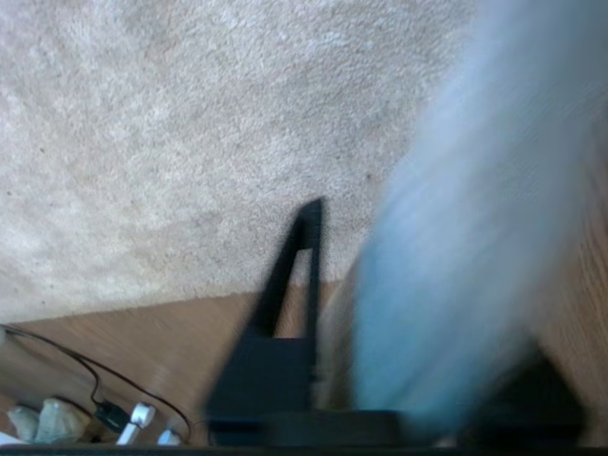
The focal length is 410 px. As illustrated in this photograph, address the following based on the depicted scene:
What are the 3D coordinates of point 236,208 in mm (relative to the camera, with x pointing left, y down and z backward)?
(62, -18, -390)

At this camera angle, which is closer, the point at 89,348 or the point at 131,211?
the point at 131,211

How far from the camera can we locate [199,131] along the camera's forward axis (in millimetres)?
338

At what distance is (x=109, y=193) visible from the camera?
0.43 meters

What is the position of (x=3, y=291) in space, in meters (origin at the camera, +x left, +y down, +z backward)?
(0.477, 0.102, -0.686)

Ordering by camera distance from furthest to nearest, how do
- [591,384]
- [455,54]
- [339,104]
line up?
[591,384]
[339,104]
[455,54]

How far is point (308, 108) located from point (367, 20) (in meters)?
0.07

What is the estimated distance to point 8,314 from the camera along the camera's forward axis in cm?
76.0

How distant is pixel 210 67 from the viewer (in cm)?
29.4

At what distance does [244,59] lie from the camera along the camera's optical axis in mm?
282

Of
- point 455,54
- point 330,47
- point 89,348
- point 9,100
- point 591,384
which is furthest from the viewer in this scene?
point 89,348

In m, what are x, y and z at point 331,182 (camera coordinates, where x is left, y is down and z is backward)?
(-0.023, -0.037, -0.333)

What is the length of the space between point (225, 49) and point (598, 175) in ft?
0.88

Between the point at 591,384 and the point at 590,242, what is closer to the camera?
the point at 590,242

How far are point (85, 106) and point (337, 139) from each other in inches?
8.49

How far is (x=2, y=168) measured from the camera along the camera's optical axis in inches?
17.61

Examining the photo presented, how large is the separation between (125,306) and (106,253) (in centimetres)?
13.1

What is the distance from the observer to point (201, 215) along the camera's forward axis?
411 millimetres

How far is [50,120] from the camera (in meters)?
0.38

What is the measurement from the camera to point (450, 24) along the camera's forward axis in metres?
0.23

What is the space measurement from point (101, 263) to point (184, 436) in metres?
0.69

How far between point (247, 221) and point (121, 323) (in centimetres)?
39.1

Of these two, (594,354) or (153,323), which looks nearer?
(594,354)
